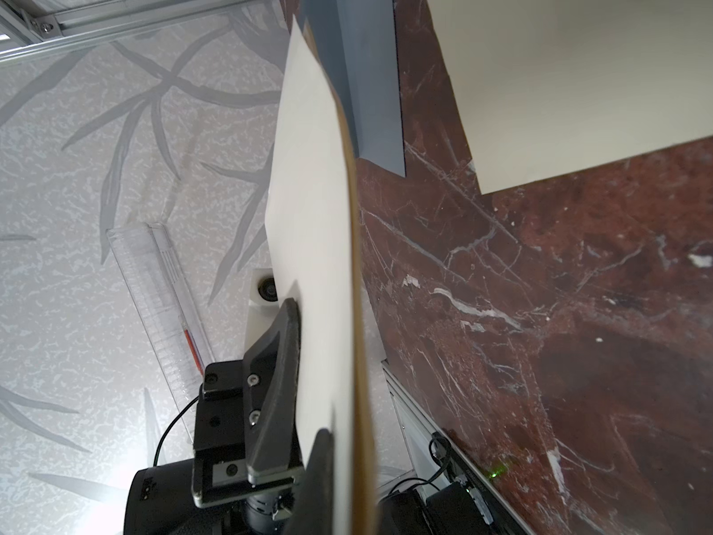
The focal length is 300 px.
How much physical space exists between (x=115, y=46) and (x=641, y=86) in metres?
0.69

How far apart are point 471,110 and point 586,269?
0.366 feet

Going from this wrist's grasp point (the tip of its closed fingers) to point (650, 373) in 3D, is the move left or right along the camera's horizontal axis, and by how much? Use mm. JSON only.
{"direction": "right", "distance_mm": 151}

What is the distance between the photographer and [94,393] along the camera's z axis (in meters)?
0.53

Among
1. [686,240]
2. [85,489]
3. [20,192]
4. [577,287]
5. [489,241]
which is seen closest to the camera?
[686,240]

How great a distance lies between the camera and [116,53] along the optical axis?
47.8 cm

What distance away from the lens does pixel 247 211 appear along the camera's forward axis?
57.5 cm

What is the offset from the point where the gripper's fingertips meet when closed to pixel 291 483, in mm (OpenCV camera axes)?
(-27, 53, 58)

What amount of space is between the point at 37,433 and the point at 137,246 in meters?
0.37

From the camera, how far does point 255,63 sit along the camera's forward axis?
0.55 m

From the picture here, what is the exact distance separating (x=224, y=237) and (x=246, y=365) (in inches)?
17.60

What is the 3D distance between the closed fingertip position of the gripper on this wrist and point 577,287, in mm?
162

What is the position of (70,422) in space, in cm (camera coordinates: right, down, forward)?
(-54.1, 27.4, 52.1)

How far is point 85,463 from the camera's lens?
537mm

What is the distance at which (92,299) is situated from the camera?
1.672 ft

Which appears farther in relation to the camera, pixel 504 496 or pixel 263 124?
pixel 263 124

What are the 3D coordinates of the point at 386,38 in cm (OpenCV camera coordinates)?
(2.4, -18.3, 26.2)

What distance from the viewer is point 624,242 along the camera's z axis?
15.1 centimetres

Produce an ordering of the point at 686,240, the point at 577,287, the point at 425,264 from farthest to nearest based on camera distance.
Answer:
the point at 425,264, the point at 577,287, the point at 686,240

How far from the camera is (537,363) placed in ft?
0.76

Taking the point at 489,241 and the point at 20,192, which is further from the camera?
the point at 20,192

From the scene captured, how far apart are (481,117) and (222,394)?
0.744 ft

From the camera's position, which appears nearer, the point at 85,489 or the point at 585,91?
the point at 585,91

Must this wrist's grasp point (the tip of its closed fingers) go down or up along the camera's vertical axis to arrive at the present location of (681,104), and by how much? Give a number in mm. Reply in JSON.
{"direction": "up", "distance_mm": 105}

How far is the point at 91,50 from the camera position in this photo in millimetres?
467

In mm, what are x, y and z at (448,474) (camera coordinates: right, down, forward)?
(132, 284, 453)

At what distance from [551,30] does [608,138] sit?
5.3 centimetres
